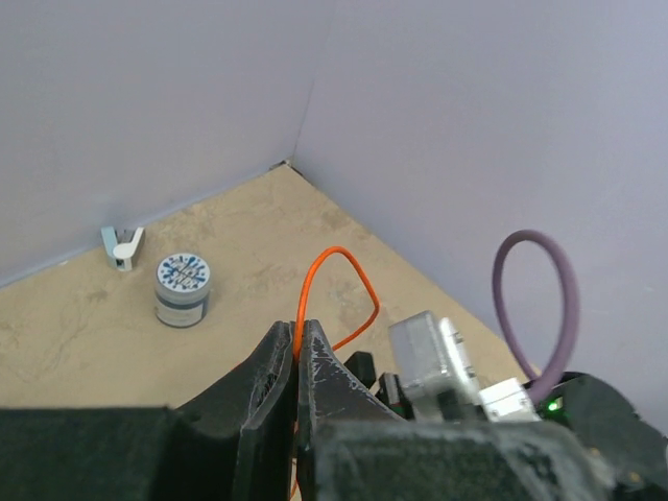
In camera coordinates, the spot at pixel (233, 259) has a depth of 64 centimeters.
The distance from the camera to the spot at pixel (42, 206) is 50 centimeters.
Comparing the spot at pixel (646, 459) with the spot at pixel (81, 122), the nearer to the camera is the spot at pixel (646, 459).
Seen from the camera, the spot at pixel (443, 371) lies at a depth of 20 centimeters.
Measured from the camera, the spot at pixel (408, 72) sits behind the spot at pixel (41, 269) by 10 centimeters.
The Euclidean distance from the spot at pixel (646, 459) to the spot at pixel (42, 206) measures 58 centimeters.
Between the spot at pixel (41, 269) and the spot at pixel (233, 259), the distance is 24 centimeters.
